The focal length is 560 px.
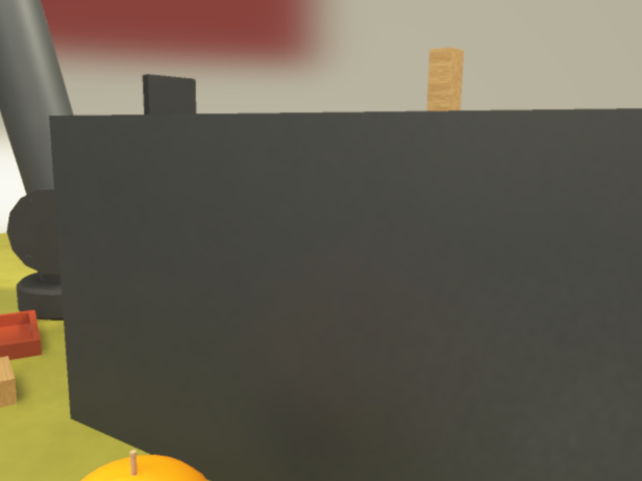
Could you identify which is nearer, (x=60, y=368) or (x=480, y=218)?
(x=480, y=218)

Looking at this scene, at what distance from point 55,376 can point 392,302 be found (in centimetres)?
35.6

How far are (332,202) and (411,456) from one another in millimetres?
126

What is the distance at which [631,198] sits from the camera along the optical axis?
20.3 cm

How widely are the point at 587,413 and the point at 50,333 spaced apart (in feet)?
1.74

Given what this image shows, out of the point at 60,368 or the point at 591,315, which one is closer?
the point at 591,315

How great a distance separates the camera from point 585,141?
208 mm

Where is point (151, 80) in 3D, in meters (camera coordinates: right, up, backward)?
(-0.600, 0.567, -1.965)

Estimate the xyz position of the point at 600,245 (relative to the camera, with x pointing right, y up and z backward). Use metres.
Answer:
(0.104, -0.002, -0.210)

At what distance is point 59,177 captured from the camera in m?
0.38

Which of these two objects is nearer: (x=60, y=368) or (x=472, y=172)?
(x=472, y=172)

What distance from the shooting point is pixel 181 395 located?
344 mm

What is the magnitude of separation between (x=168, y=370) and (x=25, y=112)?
407 millimetres

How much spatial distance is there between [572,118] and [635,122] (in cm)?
2.0

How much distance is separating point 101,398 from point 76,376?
0.093 ft

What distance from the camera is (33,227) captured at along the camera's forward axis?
610 millimetres

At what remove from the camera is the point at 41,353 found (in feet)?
1.73

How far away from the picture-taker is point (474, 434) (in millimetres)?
248

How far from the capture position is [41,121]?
60.8 cm

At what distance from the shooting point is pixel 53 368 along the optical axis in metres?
0.50

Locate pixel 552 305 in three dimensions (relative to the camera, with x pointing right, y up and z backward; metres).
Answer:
(0.091, -0.026, -0.223)
